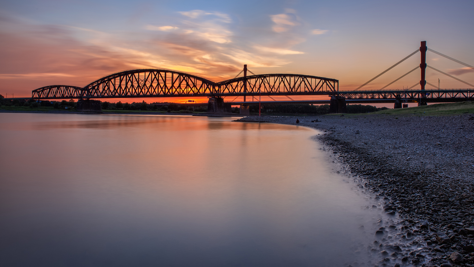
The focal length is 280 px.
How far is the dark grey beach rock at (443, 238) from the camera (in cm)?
509.0
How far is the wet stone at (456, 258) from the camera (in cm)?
440.6
